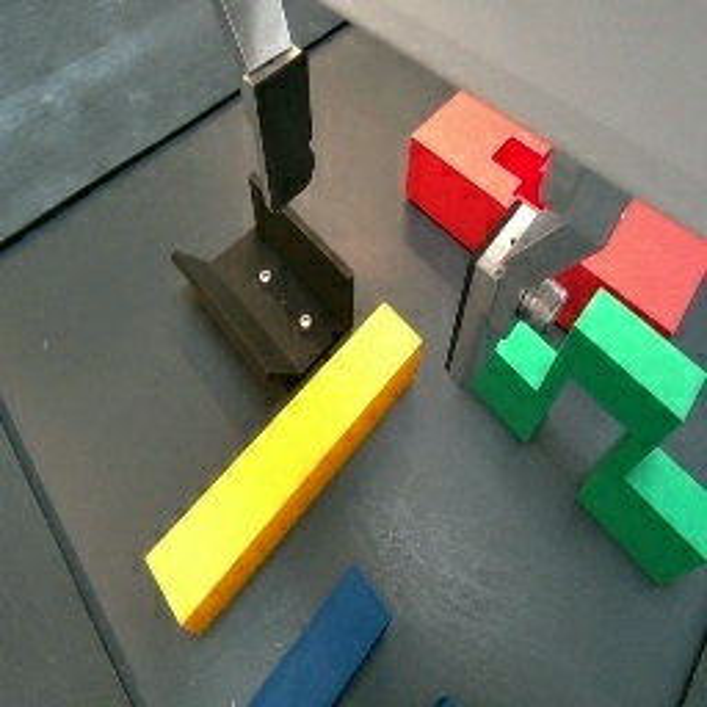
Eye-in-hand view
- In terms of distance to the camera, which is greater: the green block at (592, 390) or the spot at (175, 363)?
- The spot at (175, 363).
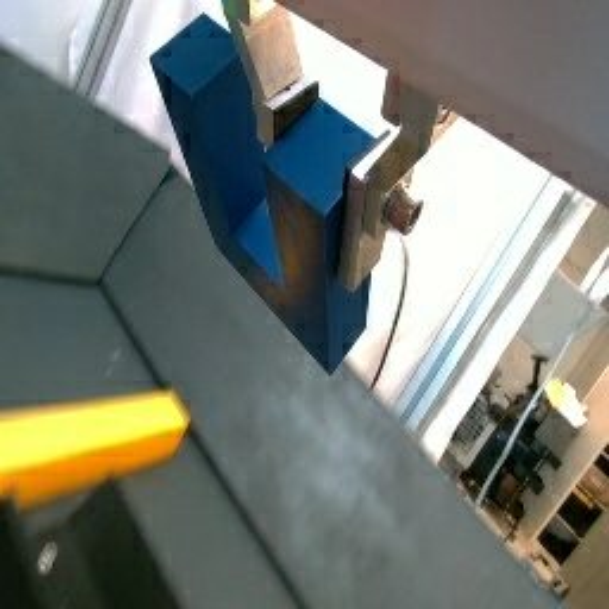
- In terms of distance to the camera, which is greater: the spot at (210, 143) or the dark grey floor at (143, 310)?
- The dark grey floor at (143, 310).
